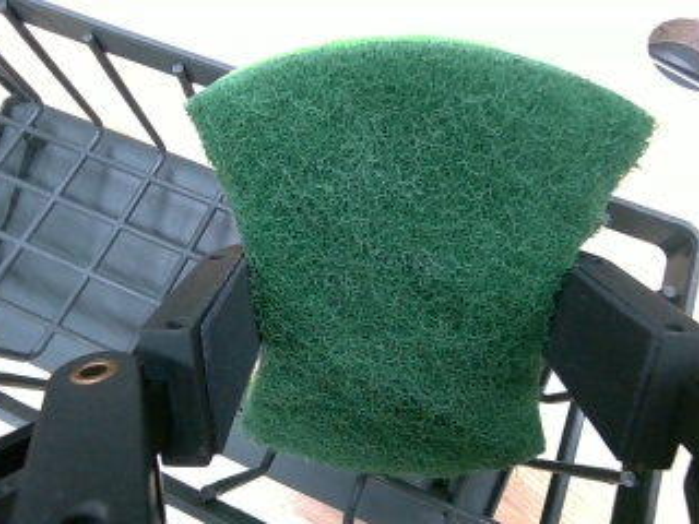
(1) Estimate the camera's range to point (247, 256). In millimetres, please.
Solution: 87mm
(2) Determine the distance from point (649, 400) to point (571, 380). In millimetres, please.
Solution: 16mm
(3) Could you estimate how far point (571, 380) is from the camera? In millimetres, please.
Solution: 83mm
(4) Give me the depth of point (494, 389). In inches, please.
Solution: 3in
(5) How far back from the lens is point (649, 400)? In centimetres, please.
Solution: 7cm
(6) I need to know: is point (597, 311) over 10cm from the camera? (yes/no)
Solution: no
